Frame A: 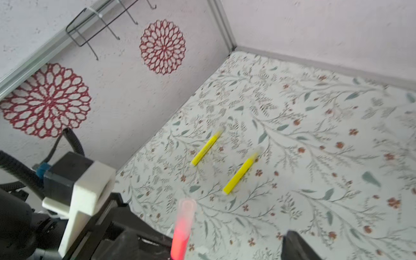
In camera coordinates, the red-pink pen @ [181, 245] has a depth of 204 mm.
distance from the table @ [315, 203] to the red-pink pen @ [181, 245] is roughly 305 mm
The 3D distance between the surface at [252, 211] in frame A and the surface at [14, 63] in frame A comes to 660 mm.
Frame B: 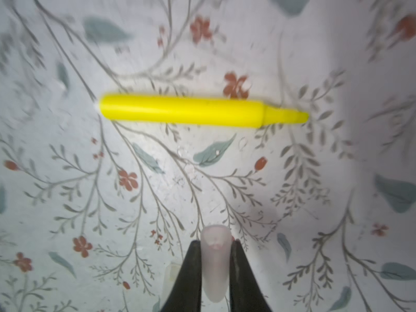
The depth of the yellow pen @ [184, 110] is 100 mm.
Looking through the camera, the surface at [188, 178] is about 123 mm away.
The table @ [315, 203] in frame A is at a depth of 407 mm.
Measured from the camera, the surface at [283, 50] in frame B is 96 mm away.
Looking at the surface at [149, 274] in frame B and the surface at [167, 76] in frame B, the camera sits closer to the surface at [167, 76] in frame B.
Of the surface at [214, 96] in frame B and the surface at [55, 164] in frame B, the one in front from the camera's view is the surface at [214, 96] in frame B.
